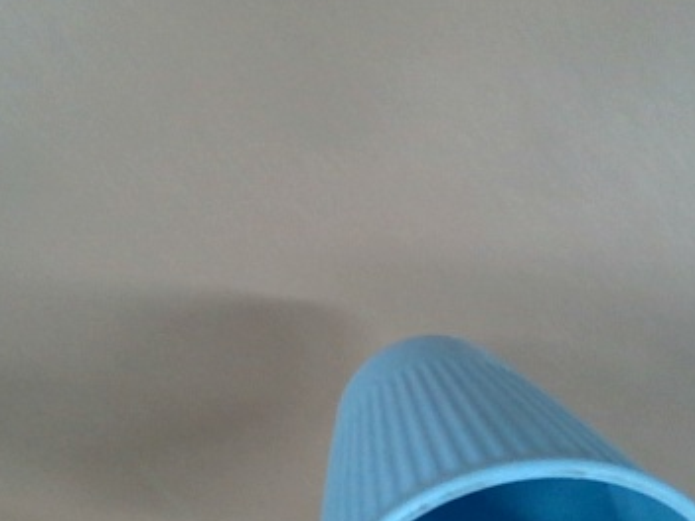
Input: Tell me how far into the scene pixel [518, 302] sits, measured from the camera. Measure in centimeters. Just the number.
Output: 30.1
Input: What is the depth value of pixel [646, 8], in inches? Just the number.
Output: 11.5
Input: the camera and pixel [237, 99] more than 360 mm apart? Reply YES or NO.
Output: NO
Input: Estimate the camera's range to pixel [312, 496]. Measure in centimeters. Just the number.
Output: 30.3
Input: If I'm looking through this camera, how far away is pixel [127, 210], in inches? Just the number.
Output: 11.1
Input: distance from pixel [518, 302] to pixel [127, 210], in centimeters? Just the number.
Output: 15.2
